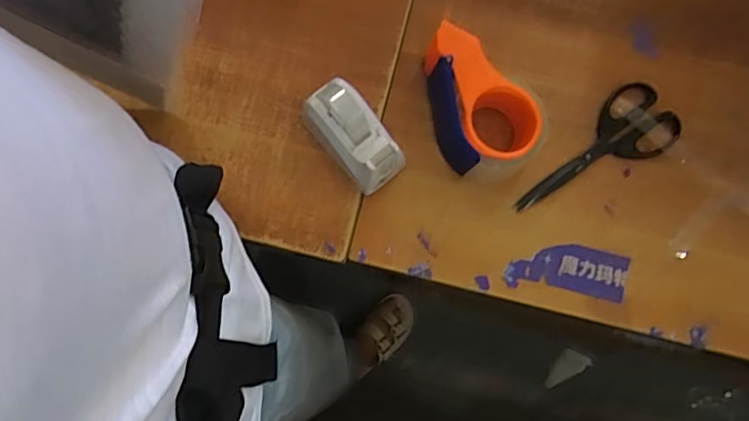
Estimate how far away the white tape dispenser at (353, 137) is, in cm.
56.1
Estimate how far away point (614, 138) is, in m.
0.594
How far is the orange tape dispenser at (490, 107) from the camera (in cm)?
57.6
